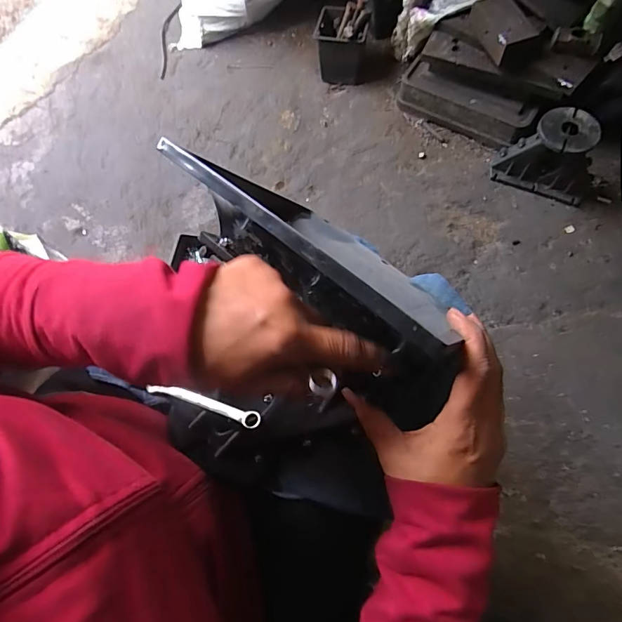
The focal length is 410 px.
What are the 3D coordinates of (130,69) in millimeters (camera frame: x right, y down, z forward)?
(-540, -722, 1237)

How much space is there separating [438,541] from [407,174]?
924mm

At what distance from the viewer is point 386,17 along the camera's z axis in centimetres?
113.5

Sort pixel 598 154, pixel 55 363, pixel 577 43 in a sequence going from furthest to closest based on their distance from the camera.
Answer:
pixel 598 154
pixel 577 43
pixel 55 363

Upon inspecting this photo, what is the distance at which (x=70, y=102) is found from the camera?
120.3 centimetres

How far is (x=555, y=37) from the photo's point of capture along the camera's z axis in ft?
3.03

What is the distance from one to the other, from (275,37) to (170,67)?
32.4 cm

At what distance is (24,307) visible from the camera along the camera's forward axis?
259 millimetres

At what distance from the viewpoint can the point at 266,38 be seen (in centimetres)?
123.6

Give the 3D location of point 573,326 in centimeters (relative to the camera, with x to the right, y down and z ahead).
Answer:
(54.6, 3.3, 86.2)

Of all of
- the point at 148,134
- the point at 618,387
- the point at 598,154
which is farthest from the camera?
the point at 148,134

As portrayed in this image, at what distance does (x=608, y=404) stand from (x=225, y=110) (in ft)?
3.77

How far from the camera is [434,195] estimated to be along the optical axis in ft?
3.29

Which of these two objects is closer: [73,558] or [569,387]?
[73,558]

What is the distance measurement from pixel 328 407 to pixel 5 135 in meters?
1.36

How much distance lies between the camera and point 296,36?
1.23 metres

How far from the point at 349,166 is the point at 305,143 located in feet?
0.53

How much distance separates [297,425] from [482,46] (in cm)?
101.9

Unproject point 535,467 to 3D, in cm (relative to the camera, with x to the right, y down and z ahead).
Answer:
(41.5, 29.0, 76.6)

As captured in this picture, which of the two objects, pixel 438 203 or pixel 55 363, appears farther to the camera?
pixel 438 203

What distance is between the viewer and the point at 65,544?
18.8cm

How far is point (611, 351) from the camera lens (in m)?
0.84

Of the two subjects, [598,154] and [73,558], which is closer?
[73,558]
